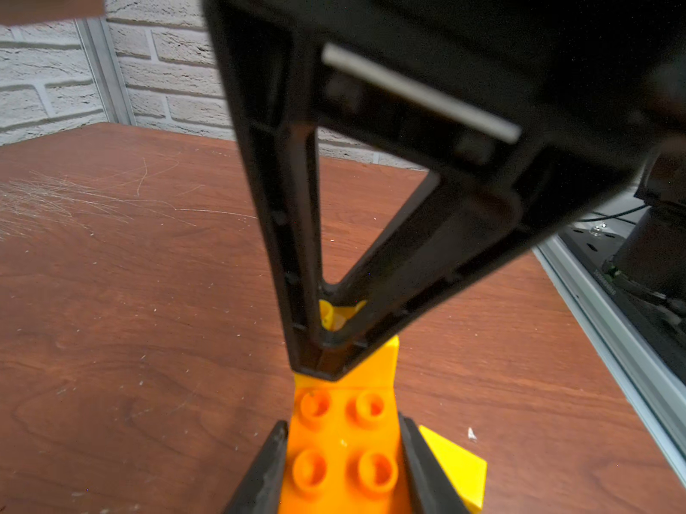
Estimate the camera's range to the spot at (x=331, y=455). The z-distance from the camera to the spot at (x=331, y=455) is 0.079 m.
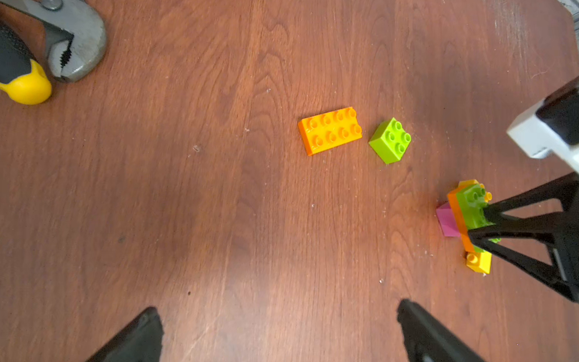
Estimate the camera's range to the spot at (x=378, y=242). The z-distance from the camera to the spot at (x=378, y=242) is 0.257 m.
